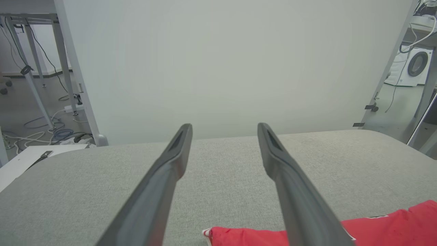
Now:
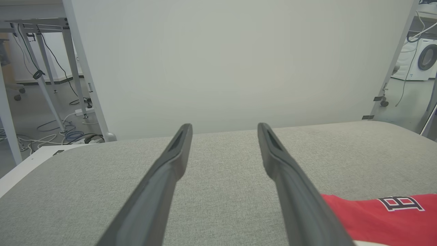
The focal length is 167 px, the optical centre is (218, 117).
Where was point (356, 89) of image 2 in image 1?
[348, 97]
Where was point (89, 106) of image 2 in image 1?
[79, 102]
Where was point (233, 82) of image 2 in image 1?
[228, 87]
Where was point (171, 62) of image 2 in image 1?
[165, 65]
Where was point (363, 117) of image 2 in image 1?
[354, 124]
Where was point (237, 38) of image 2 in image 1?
[233, 44]
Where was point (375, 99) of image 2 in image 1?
[366, 107]
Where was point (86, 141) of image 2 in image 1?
[75, 140]
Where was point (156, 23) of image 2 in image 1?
[152, 24]
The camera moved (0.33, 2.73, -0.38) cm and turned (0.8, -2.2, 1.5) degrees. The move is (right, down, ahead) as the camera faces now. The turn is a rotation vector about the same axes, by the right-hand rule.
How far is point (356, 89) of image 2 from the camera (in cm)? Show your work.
In image 1: (348, 97)
Lens distortion: small
Corrected for the turn = (348, 97) rotated by (-0.8, 2.2, -1.5) degrees = (358, 95)
Disparity in y = 95 - 89 = 6 px, too small to triangulate
Depth by eye: about 69.8 cm
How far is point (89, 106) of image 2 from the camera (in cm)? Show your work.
In image 1: (79, 102)
Lens distortion: small
Corrected for the turn = (79, 102) rotated by (-0.8, 2.2, -1.5) degrees = (89, 108)
Disparity in y = 108 - 106 = 2 px, too small to triangulate
Depth by eye: about 146.8 cm
